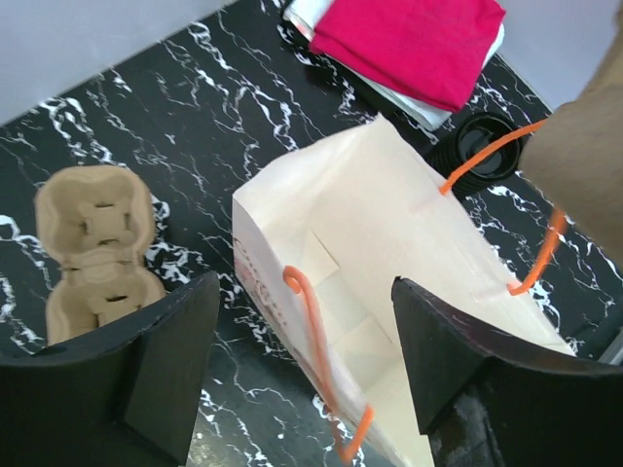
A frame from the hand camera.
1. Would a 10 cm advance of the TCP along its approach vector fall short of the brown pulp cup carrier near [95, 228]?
yes
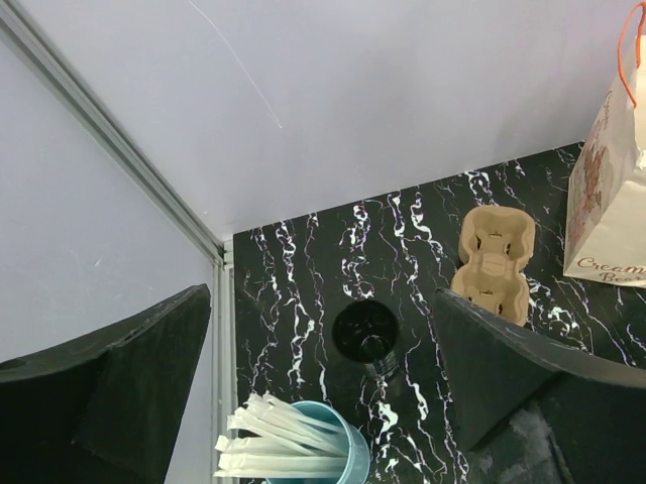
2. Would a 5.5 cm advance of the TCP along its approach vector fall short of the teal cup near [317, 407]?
yes
